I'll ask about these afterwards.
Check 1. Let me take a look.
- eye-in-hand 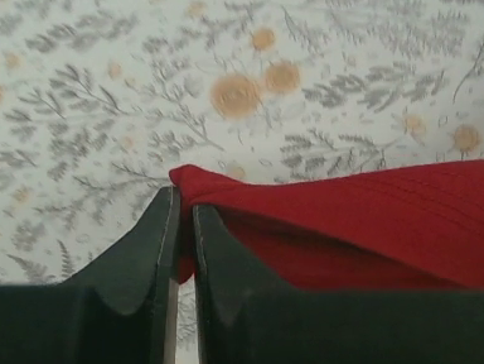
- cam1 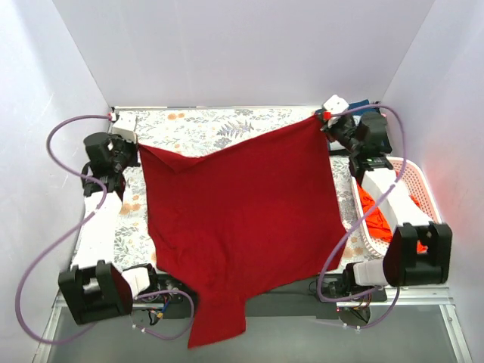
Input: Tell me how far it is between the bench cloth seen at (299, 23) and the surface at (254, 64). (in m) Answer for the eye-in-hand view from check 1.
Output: 0.052 meters
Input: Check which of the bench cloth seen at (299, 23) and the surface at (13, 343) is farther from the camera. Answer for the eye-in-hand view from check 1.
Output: The bench cloth seen at (299, 23)
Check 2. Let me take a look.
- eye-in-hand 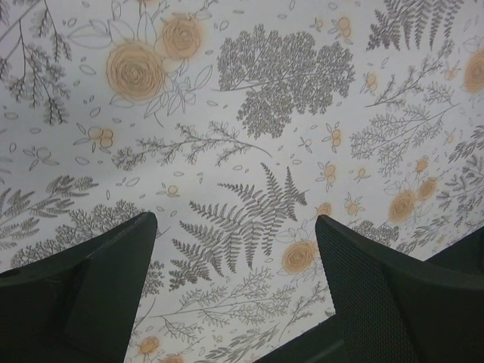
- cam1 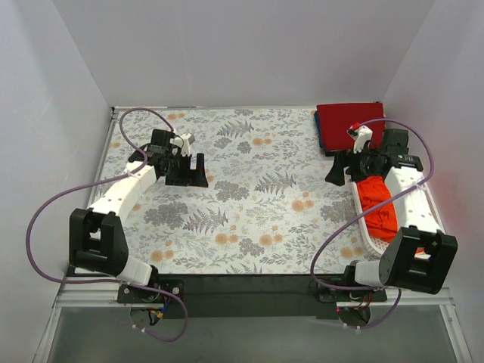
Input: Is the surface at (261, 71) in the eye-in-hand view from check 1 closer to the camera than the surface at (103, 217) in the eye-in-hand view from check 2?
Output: No
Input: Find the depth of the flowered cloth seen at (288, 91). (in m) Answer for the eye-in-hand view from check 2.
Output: 0.253 meters
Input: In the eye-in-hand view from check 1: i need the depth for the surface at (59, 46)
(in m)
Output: 0.422 meters
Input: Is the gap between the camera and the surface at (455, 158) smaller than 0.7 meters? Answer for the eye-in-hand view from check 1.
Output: Yes
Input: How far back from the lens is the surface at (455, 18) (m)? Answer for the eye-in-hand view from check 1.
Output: 0.402 meters
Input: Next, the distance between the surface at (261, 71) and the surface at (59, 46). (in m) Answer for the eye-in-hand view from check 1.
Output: 0.183 meters
